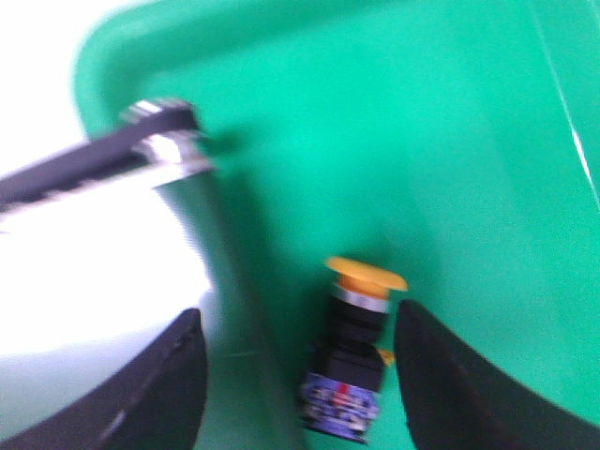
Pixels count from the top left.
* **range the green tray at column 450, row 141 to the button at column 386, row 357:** 0.117 m
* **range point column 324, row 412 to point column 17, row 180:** 0.160 m
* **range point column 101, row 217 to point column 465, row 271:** 0.178 m
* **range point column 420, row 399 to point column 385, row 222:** 0.150 m
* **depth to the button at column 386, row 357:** 0.220 m
